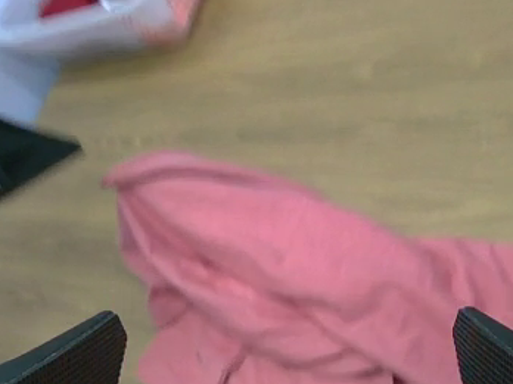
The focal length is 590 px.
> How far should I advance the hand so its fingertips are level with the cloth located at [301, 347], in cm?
Estimated 15.7 cm.
